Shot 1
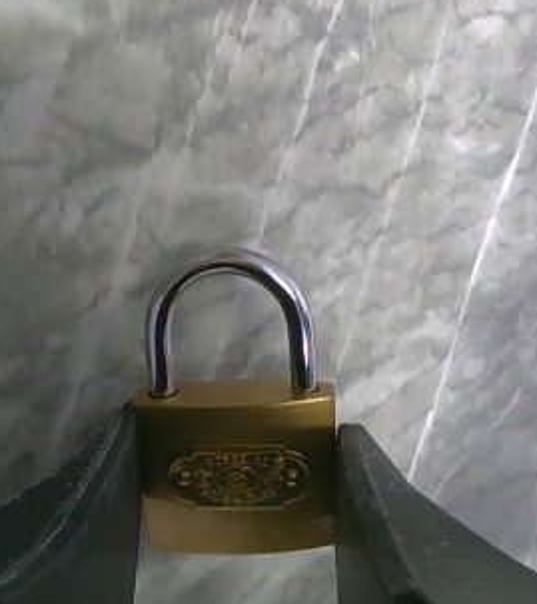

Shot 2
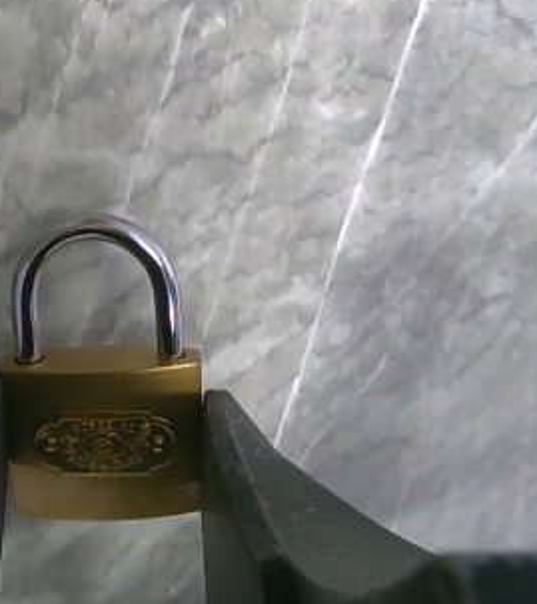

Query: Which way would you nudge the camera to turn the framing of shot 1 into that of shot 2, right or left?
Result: Right.
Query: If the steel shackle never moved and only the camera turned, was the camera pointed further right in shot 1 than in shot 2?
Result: No.
